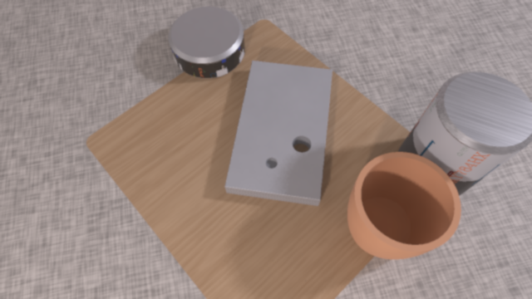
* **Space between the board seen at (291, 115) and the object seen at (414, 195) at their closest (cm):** 2.6 centimetres
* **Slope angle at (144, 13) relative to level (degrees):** 0 degrees
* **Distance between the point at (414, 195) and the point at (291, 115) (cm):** 14.2 centimetres
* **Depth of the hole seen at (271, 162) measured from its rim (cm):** 0.6 centimetres
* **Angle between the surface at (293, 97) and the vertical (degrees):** 90 degrees
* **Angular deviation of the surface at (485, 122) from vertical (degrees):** 90 degrees
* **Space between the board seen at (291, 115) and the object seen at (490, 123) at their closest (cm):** 7.4 centimetres
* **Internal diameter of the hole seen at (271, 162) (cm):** 1.2 centimetres
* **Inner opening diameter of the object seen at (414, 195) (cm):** 7.0 centimetres
